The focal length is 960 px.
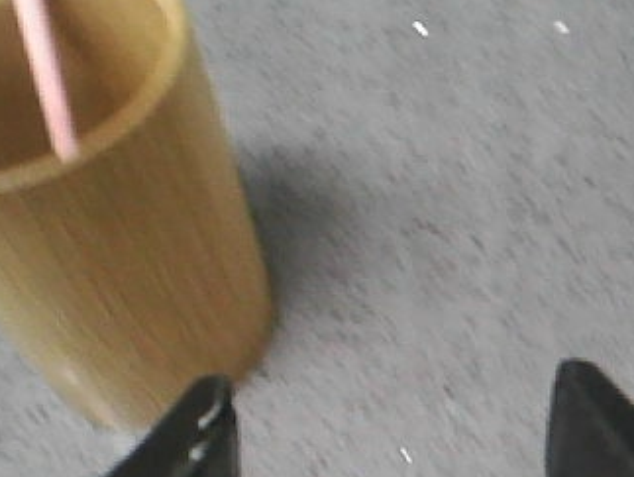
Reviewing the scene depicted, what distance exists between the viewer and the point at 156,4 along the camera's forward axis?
0.244 m

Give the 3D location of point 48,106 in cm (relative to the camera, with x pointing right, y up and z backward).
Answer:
(-7.1, 3.5, -26.2)

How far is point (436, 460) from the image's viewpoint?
299mm

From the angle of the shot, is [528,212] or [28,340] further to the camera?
[528,212]

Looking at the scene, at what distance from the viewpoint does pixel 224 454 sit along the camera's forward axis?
0.327ft

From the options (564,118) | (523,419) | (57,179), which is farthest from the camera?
(564,118)

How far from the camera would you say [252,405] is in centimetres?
31.7

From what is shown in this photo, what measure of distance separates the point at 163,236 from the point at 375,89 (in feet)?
0.550

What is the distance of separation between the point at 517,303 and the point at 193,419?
239 mm

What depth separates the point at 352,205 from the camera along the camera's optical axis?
357 mm

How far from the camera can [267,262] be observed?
0.347 m

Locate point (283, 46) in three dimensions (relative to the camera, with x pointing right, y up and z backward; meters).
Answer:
(-0.014, 0.082, -0.408)

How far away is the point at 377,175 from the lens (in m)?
0.363

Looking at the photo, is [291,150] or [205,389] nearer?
[205,389]

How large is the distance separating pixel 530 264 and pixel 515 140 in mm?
56

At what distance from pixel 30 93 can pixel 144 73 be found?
34 mm

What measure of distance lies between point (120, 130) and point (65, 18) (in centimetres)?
6.5

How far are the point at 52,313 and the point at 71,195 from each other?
0.152 feet

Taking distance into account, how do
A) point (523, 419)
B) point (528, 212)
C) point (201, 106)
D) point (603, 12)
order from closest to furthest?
point (201, 106)
point (523, 419)
point (528, 212)
point (603, 12)

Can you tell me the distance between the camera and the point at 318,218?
35.5cm

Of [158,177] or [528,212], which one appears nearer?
[158,177]

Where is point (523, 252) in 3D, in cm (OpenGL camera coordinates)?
(7.2, -0.5, -33.6)

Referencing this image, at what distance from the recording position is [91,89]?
0.282 m
